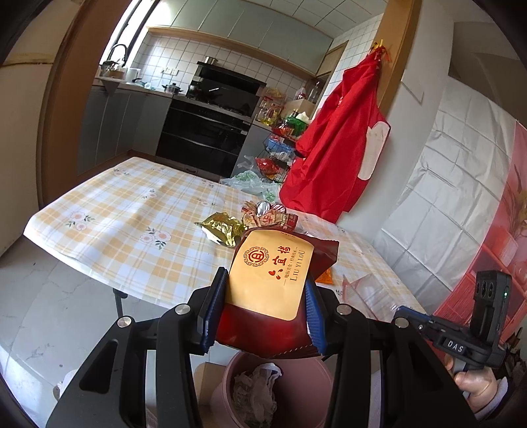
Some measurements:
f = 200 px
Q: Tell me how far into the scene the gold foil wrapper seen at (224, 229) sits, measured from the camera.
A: Approx. 48.7 centimetres
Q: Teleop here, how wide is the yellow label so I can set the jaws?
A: Approx. 4.3 centimetres
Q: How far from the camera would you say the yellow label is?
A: Approx. 11.1 centimetres
